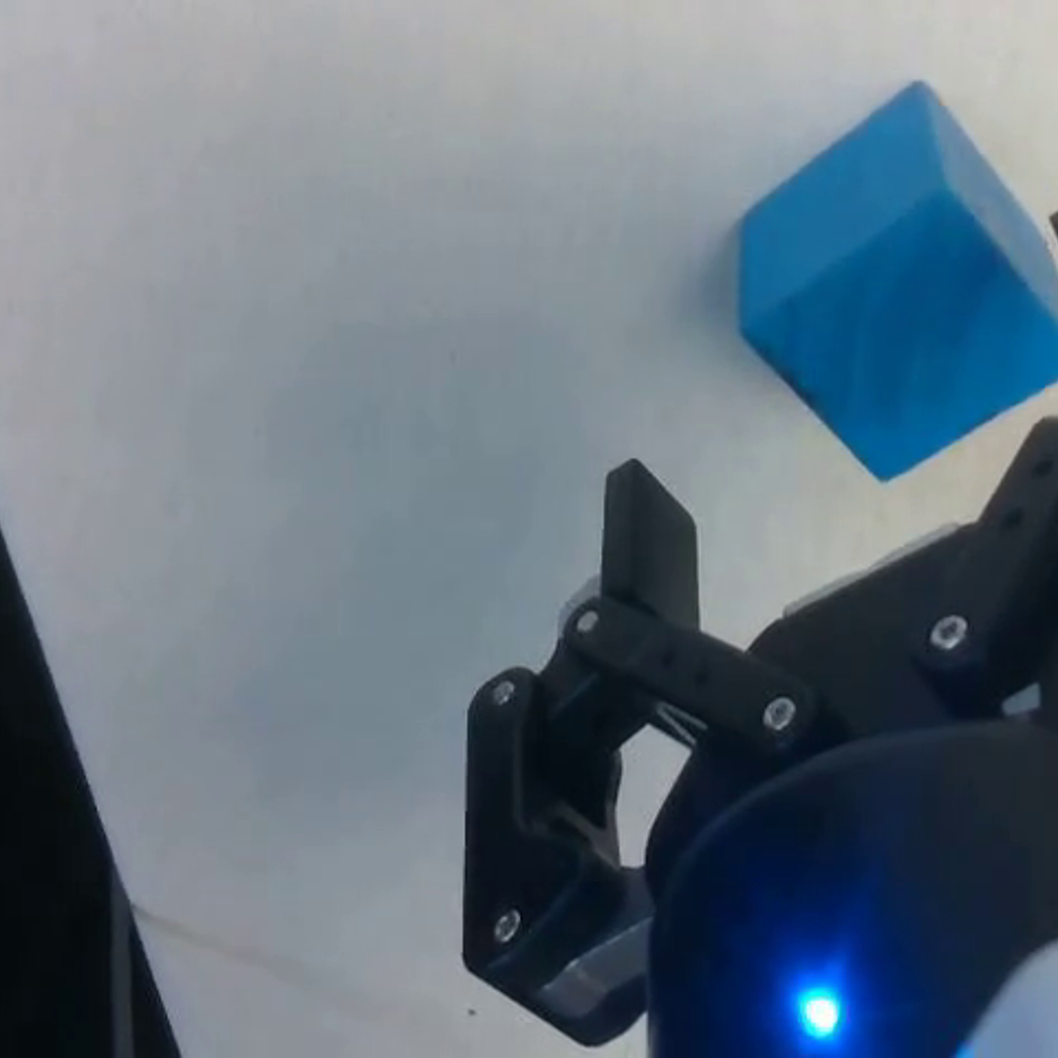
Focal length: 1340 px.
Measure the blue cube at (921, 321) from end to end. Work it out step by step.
True span ≈ 6.7 cm
Endpoints: (804, 169), (994, 415)
Span in the image = sqrt((994 - 804)^2 + (415 - 169)^2) = 311 px
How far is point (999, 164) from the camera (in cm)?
29.0
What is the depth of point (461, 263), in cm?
31.1
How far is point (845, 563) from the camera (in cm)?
36.5
